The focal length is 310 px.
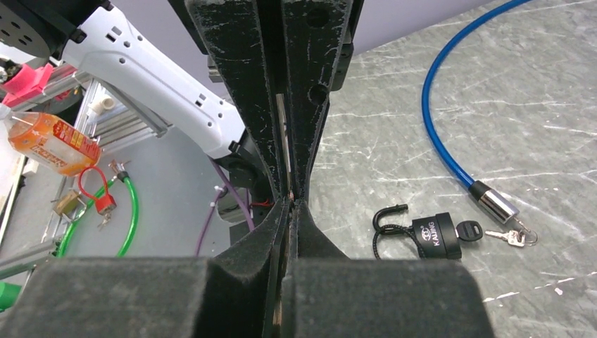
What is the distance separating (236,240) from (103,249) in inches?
11.44

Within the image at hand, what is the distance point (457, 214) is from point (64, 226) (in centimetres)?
76.3

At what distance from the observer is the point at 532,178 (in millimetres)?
401

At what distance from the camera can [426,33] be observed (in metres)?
0.616

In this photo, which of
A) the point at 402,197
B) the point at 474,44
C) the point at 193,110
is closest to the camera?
the point at 193,110

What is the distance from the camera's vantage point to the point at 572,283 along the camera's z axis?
330 mm

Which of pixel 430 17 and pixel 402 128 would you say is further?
pixel 430 17

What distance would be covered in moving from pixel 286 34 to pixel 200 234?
47.7 centimetres

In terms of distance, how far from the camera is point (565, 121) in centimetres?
42.8

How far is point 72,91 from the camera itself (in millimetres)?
1048

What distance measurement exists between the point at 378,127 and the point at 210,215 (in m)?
0.330

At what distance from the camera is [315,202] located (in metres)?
0.488

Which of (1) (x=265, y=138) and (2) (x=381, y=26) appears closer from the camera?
(1) (x=265, y=138)

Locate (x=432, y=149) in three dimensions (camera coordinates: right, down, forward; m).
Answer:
(0.199, -0.028, 0.471)

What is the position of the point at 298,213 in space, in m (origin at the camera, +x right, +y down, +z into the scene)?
(-0.002, 0.018, 0.120)

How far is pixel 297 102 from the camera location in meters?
0.124

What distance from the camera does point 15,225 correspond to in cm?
73.9
